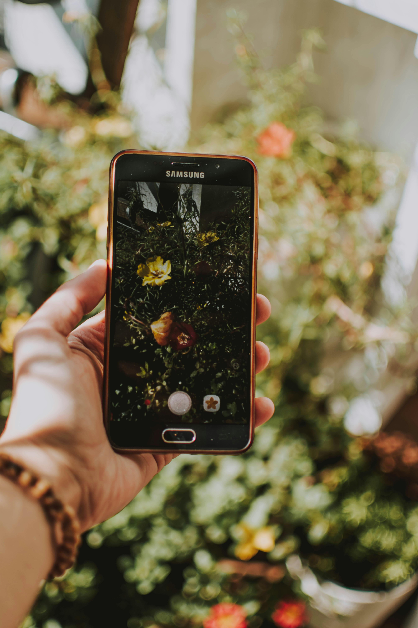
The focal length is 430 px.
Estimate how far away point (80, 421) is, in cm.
19.4
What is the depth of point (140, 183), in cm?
22.0
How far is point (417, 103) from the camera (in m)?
0.328
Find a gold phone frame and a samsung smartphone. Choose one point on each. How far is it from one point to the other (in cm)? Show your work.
Gold phone frame: pixel (108, 305), depth ≈ 22.0 cm
Samsung smartphone: pixel (181, 304), depth ≈ 22.5 cm
Difference in the image plane ≈ 3.7 cm
Depth difference = 22.5 − 22.0 = 0.5 cm
Straight-line distance = √(difference in the image plane² + depth difference²) = √(3.7² + 0.5²) = 3.7 cm
